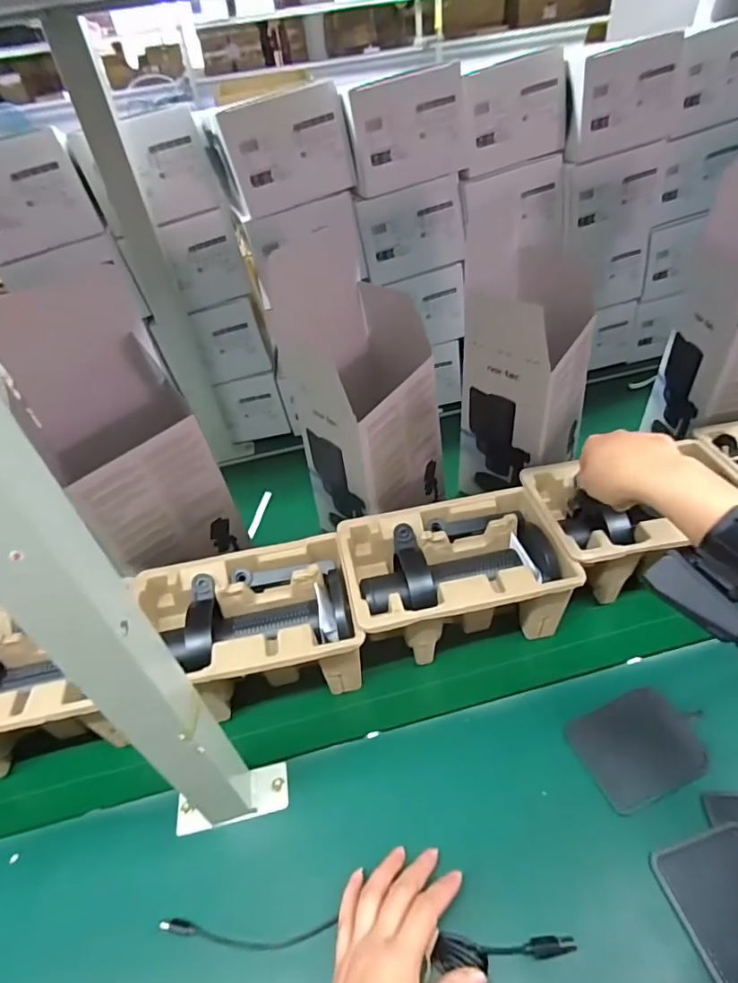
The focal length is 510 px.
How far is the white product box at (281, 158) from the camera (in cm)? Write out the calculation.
Edge pixels: (221, 169), (348, 135)
Actual span ≈ 16.7 cm
Apparent span = √((348 - 221)² + (169 - 135)²) = 131 px
Depth = focal length × actual span / apparent span = 510 × 16.7 / 131 = 65.0 cm
